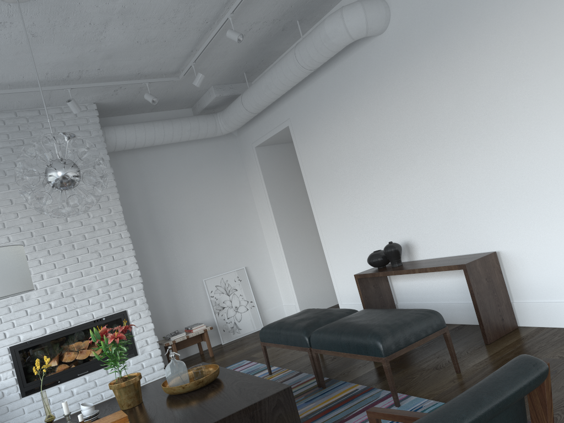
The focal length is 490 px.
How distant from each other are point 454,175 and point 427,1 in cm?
142

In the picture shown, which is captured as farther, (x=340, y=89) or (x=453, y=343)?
(x=340, y=89)

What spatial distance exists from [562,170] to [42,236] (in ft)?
15.7

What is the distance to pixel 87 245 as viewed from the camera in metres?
5.32

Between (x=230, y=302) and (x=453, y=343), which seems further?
(x=230, y=302)

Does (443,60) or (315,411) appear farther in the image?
(443,60)

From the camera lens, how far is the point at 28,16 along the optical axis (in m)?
3.56

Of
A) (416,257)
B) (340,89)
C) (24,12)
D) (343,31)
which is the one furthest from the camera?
(340,89)

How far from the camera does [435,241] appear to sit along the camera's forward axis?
4.39 m

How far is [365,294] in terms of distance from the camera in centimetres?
479

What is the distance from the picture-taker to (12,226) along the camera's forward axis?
197 inches

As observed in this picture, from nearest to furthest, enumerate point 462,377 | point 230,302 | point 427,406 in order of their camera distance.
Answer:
point 427,406, point 462,377, point 230,302

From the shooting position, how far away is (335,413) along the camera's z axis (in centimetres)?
312

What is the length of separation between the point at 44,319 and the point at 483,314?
4.18 metres

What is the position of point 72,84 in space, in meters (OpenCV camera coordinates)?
(-2.13, -1.29, 4.96)

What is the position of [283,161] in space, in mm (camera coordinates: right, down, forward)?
(20, -720, 6975)

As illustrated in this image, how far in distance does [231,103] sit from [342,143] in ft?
5.84

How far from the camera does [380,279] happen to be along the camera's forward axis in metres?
4.92

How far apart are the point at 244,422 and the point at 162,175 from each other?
451cm

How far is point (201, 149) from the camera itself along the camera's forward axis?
682 centimetres

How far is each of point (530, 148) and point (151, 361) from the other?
4.32m

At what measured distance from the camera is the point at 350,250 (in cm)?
546

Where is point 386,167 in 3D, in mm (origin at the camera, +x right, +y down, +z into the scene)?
(1008, -423, 4715)
